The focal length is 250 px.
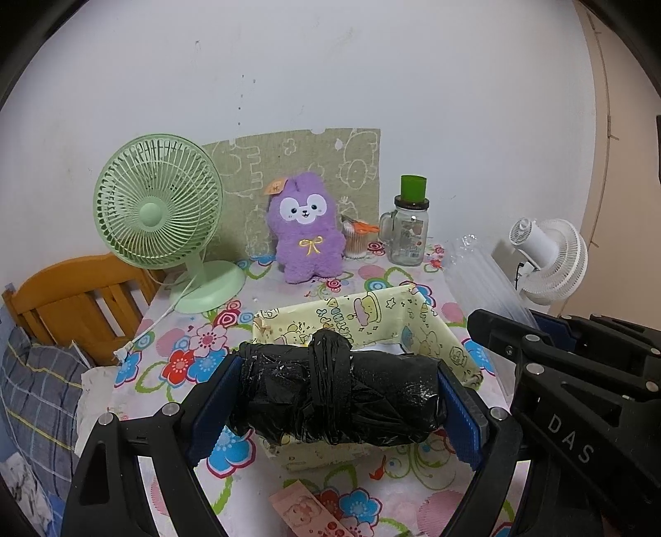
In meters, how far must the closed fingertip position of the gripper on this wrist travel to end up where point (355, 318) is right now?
0.174

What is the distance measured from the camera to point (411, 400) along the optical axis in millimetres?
89

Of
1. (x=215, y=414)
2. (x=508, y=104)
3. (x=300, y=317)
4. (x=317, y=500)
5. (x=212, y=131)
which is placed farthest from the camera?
(x=508, y=104)

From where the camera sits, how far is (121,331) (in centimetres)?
58.3

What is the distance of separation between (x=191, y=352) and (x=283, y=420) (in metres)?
0.329

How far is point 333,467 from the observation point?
0.703ft

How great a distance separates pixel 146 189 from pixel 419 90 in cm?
58.5

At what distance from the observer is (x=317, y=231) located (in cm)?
46.5

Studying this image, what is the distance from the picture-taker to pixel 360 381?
0.318ft

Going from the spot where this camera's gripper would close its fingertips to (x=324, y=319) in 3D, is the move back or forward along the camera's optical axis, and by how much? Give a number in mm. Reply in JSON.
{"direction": "forward", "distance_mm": 161}

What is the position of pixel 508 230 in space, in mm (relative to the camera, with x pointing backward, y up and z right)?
(-709, 202, 605)

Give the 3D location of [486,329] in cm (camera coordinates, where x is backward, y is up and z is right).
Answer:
(-11.3, -2.1, 7.9)

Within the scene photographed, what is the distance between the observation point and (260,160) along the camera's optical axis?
472mm

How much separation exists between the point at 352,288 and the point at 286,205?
0.664ft

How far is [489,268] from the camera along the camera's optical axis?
13.0cm

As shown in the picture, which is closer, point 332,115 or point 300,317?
point 300,317

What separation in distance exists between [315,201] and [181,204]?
0.259 metres

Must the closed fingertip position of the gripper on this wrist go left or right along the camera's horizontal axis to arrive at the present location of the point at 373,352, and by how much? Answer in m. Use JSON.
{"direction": "right", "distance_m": 0.018}

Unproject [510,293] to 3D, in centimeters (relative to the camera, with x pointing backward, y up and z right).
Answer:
(-11.9, -0.2, 10.0)

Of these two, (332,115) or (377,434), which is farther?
(332,115)

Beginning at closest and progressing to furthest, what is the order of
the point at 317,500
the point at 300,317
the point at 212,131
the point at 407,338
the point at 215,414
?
the point at 215,414
the point at 317,500
the point at 300,317
the point at 407,338
the point at 212,131

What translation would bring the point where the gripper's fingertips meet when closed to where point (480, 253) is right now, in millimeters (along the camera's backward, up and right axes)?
(-5, 56, 90)

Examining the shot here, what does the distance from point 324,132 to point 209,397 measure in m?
0.537

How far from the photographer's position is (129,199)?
253mm

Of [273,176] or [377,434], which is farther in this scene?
[273,176]

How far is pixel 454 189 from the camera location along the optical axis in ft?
1.954

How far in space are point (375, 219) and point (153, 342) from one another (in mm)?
554
